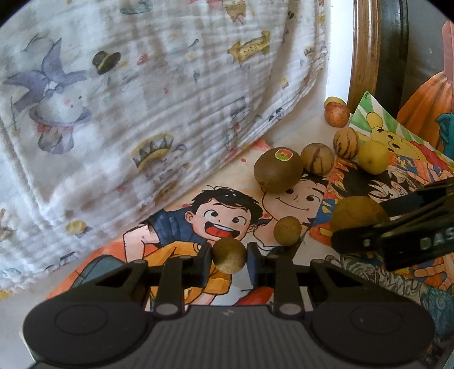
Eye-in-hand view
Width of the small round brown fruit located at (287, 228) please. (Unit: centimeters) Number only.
2.8

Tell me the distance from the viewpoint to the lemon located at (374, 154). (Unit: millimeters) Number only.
259

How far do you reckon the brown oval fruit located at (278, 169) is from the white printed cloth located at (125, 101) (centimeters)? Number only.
16.8

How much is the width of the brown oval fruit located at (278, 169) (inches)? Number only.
2.3

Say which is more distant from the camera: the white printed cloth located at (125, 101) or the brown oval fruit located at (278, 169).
brown oval fruit

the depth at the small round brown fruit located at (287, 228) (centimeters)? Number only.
18.1

